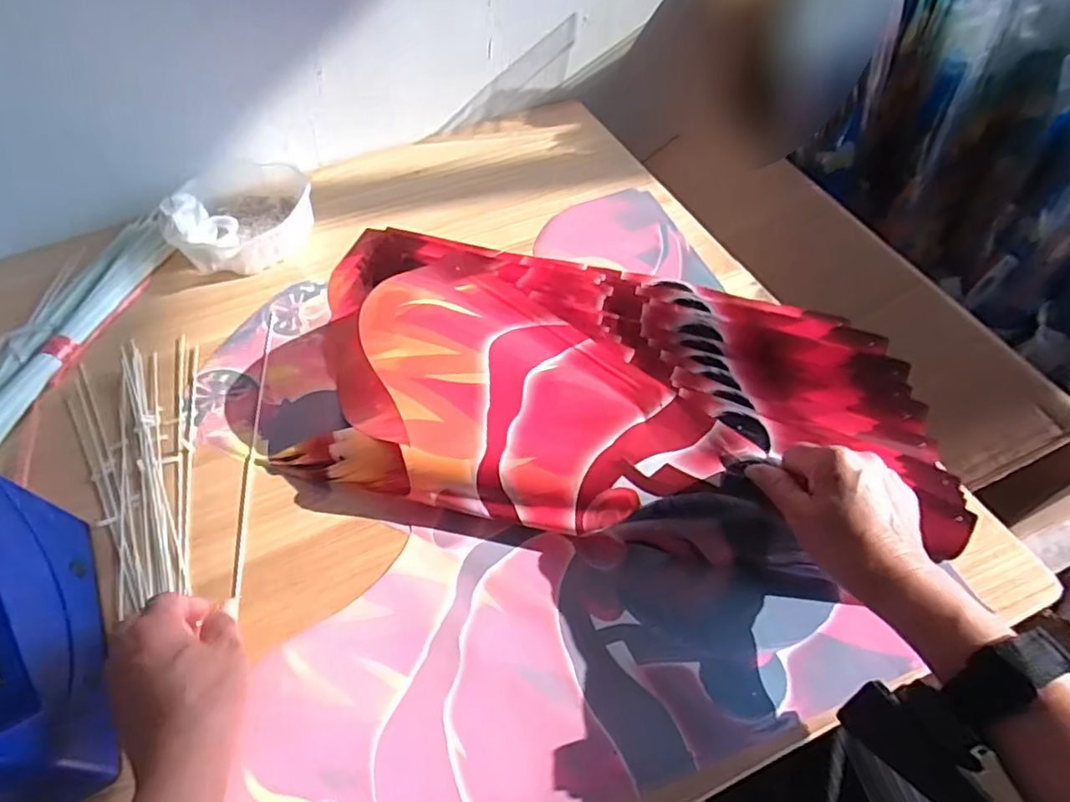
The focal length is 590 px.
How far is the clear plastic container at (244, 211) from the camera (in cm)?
67.9
